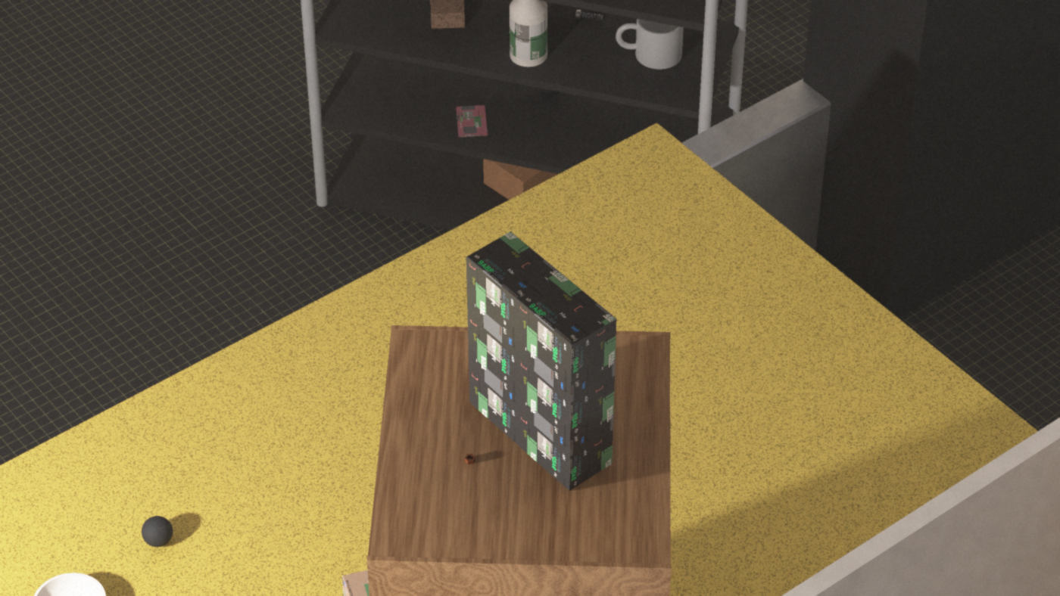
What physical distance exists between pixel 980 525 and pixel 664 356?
37.9cm

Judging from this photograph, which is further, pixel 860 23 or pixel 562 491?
pixel 860 23

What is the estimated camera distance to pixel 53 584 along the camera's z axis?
10.595 ft

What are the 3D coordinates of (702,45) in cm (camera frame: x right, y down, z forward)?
(31.1, -45.8, 470.9)

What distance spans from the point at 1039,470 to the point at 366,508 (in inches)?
39.44

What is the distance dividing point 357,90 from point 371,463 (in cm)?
164.2

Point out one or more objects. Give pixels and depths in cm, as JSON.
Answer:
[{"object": "box", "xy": [540, 359], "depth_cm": 256.0}]

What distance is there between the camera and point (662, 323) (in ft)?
11.768

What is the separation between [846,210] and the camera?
184.98 inches

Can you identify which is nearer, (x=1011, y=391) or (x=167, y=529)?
(x=167, y=529)

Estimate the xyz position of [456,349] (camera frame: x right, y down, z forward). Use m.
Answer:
(-0.078, 0.055, 2.789)

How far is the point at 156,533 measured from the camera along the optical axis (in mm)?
3276

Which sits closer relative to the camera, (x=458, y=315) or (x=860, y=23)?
(x=458, y=315)

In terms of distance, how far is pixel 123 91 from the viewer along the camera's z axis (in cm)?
525.2

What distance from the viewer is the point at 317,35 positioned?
4.728 meters

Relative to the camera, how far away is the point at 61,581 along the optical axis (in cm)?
323.3

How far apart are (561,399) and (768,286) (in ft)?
3.679

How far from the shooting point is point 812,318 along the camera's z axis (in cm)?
359.3
